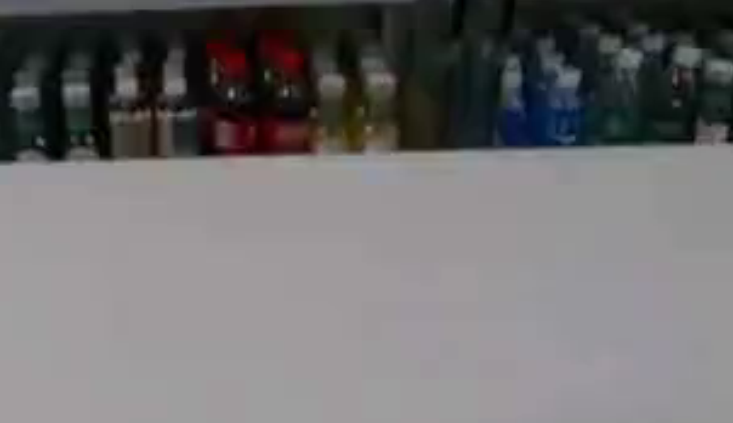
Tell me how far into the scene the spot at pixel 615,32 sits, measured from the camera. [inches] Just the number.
53.2
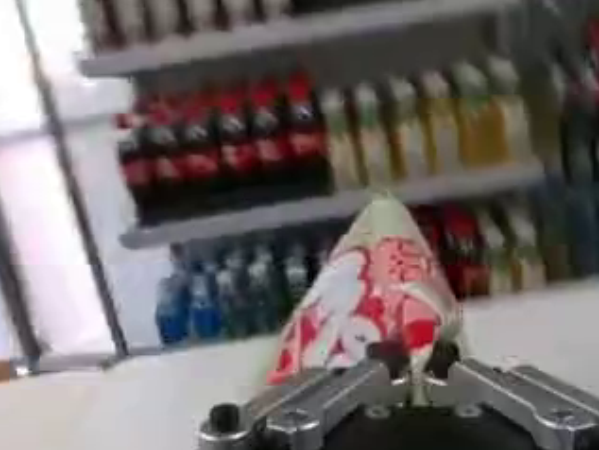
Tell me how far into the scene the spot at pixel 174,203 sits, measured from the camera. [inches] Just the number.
53.2
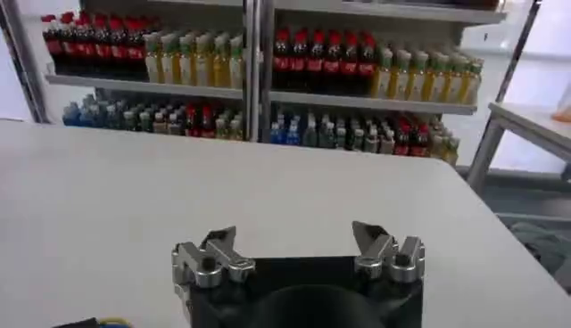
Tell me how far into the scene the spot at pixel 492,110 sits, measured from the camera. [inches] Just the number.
43.2
